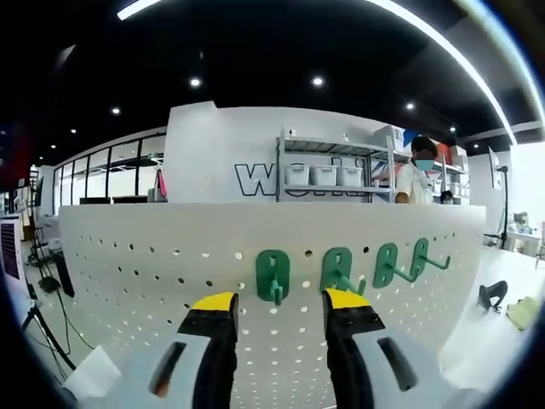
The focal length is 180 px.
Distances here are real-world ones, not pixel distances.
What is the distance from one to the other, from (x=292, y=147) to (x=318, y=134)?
59.3 centimetres

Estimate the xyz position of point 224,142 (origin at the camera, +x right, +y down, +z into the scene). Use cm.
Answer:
(-76.1, -95.4, 240.1)

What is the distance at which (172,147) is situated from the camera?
86.23 inches

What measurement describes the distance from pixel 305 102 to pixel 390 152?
152.1 centimetres

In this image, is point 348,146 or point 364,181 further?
point 364,181

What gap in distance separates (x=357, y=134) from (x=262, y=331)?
3.15 m

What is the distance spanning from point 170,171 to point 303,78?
231.6cm

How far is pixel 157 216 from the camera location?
0.396 feet

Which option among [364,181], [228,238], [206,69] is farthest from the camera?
[364,181]

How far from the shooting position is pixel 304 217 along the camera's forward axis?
0.422ft

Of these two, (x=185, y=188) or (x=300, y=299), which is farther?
(x=185, y=188)

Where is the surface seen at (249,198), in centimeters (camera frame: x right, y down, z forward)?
(-39.6, -15.1, 252.2)

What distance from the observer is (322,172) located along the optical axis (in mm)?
2022

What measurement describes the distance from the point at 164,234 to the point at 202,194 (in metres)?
2.43

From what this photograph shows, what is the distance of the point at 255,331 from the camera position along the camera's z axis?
13.3 cm

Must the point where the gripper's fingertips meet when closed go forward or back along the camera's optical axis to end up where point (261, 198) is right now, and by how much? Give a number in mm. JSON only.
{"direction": "forward", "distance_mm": 2421}

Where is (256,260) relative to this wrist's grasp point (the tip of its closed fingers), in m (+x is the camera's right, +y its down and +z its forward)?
(-0.012, -0.013, 0.004)

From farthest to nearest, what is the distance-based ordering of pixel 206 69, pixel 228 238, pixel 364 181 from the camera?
pixel 364 181 → pixel 206 69 → pixel 228 238

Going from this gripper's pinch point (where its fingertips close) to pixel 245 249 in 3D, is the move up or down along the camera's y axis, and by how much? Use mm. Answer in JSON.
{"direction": "up", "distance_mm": 21}

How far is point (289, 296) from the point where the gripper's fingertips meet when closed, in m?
0.03

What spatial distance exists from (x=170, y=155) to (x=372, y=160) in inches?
123.58

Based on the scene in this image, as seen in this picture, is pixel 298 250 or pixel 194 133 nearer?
pixel 298 250

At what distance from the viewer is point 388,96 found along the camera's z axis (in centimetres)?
208.1

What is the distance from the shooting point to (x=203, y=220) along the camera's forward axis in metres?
0.12

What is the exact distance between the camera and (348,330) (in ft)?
0.20

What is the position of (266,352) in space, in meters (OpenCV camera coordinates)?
(-0.011, 0.142, 0.136)

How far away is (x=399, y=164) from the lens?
2553 millimetres
